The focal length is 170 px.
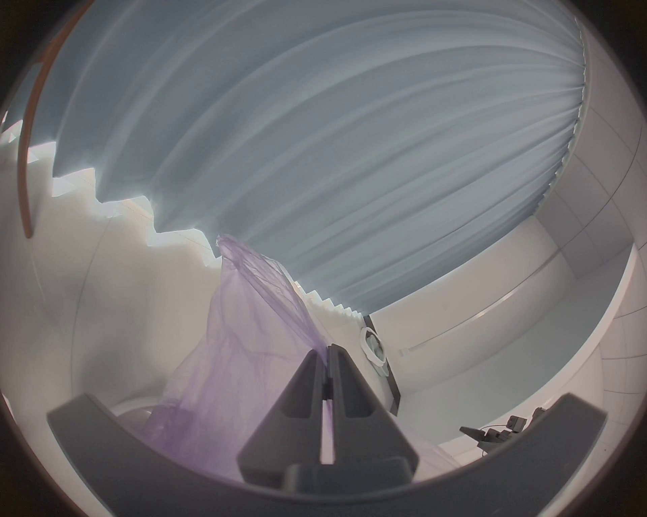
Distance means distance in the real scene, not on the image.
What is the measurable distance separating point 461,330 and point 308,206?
2050 mm

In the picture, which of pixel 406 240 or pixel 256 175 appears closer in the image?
pixel 256 175

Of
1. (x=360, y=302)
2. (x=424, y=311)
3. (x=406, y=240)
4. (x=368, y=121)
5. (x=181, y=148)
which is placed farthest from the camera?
(x=424, y=311)

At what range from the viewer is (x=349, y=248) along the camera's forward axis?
791 millimetres

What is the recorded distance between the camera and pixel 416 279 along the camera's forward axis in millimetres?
1545

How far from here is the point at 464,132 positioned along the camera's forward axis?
17.44 inches

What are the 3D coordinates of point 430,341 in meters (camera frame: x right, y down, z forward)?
(1.187, 0.922, 1.651)

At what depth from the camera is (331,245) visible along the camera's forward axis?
30.39 inches

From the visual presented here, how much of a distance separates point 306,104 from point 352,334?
5.247 ft

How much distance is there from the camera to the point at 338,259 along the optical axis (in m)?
0.821

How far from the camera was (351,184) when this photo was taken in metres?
0.572

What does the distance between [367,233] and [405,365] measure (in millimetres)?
1749

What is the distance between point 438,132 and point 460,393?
1870 millimetres

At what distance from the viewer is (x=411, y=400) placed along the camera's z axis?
135.9 cm

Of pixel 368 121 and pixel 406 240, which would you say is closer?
pixel 368 121

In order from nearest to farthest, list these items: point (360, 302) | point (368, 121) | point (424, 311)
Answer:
1. point (368, 121)
2. point (360, 302)
3. point (424, 311)

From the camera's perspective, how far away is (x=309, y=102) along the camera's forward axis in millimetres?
271

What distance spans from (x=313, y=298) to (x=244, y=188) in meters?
0.862

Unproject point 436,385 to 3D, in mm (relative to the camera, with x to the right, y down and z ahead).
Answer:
(1190, 1334, 1385)

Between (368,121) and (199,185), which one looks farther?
(368,121)

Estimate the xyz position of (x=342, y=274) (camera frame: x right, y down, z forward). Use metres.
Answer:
(0.110, 0.089, 1.032)

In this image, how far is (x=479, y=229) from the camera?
3.525 ft

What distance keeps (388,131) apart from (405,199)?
315 mm
